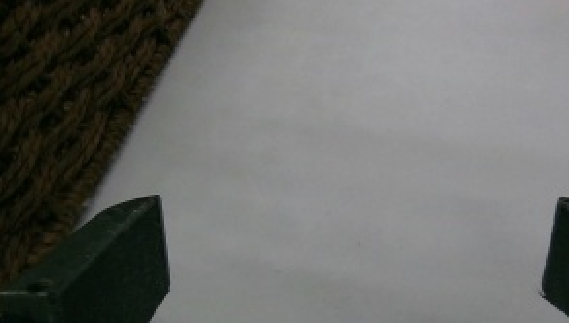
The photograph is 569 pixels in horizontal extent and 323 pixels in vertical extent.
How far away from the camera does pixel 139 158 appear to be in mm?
188

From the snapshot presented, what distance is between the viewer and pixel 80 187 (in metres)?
0.167

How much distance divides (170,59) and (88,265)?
0.179 metres

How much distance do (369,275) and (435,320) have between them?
0.027 metres

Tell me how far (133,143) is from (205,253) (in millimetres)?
68

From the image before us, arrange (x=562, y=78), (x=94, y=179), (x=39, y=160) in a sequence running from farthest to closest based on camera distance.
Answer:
(x=562, y=78) → (x=94, y=179) → (x=39, y=160)

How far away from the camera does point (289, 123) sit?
19.6cm

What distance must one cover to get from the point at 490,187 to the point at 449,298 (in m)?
0.054

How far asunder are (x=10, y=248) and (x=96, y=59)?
0.252ft

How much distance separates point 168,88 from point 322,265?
12.0cm

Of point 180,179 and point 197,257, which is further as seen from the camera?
point 180,179

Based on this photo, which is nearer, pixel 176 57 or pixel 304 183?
pixel 304 183

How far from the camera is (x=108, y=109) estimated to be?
183mm

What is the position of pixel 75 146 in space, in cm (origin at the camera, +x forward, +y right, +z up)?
(16.6, -7.8, 0.5)

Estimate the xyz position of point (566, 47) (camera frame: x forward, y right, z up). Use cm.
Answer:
(22.0, 15.2, 6.2)

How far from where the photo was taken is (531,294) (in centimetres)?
13.9

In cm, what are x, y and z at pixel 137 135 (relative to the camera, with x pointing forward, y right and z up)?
(19.6, -6.5, 1.2)

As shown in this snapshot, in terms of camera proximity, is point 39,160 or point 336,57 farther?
point 336,57

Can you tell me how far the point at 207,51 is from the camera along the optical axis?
9.09 inches

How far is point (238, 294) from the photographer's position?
0.479 feet

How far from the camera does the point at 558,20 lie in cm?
23.5

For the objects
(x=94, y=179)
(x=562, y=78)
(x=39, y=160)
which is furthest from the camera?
(x=562, y=78)

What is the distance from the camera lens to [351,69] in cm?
21.7
